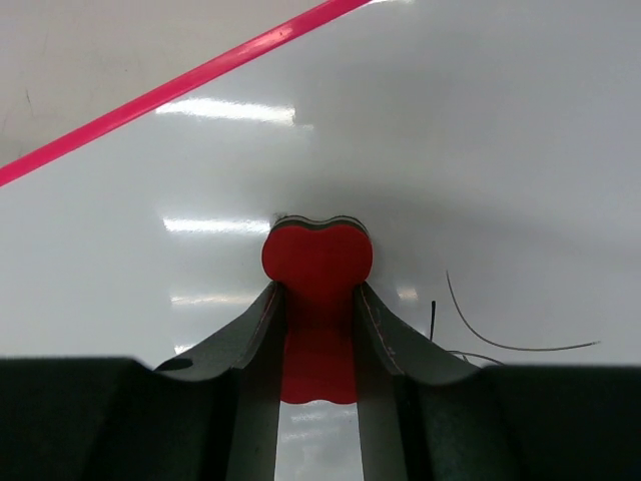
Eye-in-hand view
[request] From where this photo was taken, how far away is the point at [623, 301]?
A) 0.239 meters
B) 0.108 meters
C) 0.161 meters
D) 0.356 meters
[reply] C) 0.161 meters
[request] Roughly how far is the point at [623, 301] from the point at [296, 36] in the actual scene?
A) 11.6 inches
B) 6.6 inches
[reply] B) 6.6 inches
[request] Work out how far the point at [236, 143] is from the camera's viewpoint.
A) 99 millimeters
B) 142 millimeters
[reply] B) 142 millimeters
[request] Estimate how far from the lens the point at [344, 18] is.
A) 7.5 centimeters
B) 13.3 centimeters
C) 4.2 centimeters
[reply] B) 13.3 centimeters
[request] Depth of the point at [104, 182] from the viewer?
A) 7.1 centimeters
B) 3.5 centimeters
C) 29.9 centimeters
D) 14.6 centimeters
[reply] D) 14.6 centimeters
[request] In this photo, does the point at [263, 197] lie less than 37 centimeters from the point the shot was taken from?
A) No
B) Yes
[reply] B) Yes
